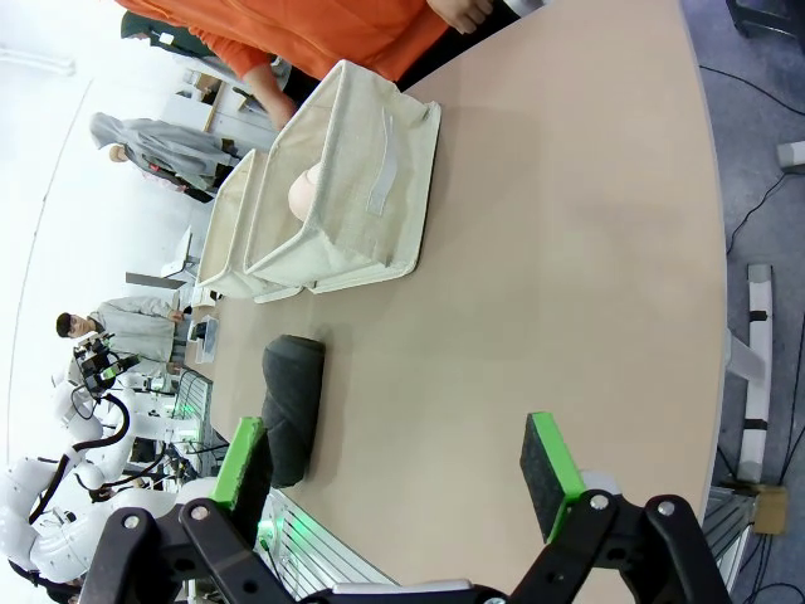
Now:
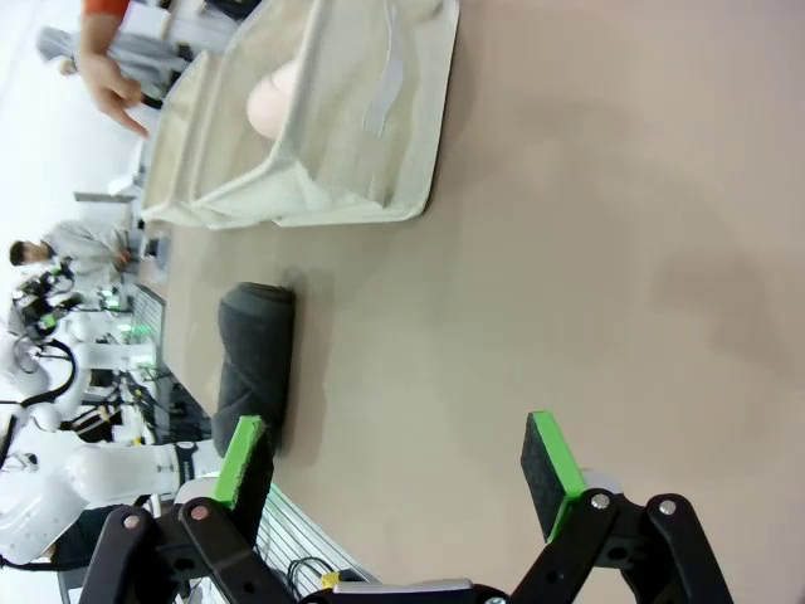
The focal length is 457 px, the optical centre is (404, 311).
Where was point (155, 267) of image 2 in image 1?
[202, 349]
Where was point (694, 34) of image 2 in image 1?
[588, 111]
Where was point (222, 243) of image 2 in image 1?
[267, 315]
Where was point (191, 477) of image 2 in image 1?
hidden
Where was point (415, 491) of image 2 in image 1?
[409, 482]
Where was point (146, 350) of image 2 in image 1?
[191, 425]
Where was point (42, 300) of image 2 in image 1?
[101, 356]
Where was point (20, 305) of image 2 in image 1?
[80, 359]
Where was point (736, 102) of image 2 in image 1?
[613, 155]
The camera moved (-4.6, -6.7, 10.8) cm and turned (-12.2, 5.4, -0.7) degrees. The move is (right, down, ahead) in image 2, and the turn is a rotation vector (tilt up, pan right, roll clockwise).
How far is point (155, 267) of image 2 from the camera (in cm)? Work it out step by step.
Same point in image 1: (202, 349)
Lens distortion: too large to triangulate
Depth by eye: about 205.2 cm
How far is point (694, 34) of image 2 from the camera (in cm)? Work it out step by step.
Same point in image 1: (588, 111)
Lens distortion: too large to triangulate
Depth by eye: about 19.1 cm
